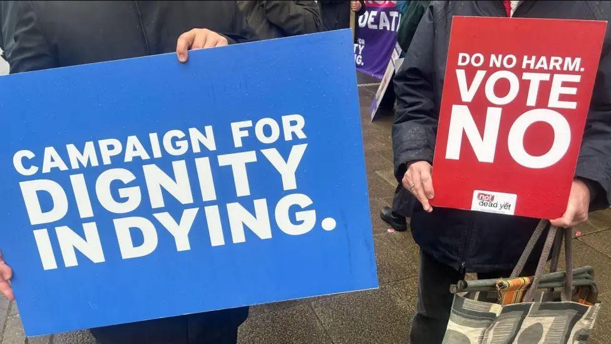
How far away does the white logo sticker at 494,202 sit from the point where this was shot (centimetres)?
Somewhere near 179.7 cm.
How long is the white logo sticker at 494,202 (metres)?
Looks like 0.125 m.
